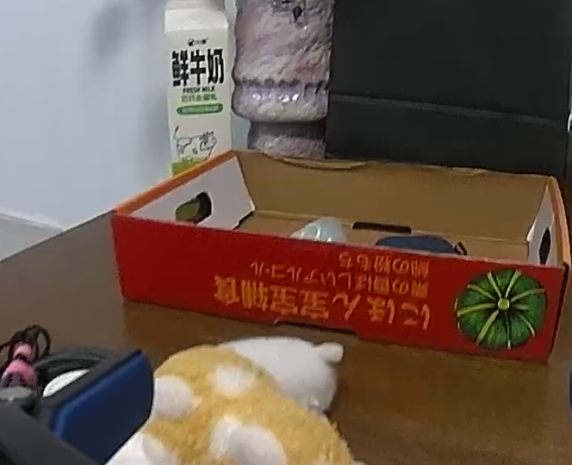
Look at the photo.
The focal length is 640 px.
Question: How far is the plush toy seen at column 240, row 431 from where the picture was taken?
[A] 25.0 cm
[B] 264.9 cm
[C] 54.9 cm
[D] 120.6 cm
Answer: A

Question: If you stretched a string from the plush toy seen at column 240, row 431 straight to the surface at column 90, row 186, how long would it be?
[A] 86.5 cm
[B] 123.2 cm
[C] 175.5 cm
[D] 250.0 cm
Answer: A

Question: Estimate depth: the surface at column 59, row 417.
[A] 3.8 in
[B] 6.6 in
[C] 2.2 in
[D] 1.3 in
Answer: A

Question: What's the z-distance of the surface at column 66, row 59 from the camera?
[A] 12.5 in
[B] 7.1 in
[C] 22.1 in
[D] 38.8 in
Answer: D

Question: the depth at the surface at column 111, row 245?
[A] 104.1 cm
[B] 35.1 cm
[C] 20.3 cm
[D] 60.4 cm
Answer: D

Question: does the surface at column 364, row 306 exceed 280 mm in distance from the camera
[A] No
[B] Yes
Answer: B

